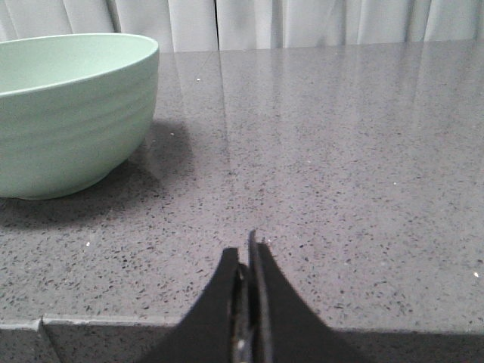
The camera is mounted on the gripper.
Q1. How far away from the fingertips is the bowl seen at [78, 92]? Round it.
A1. That's about 16 cm.

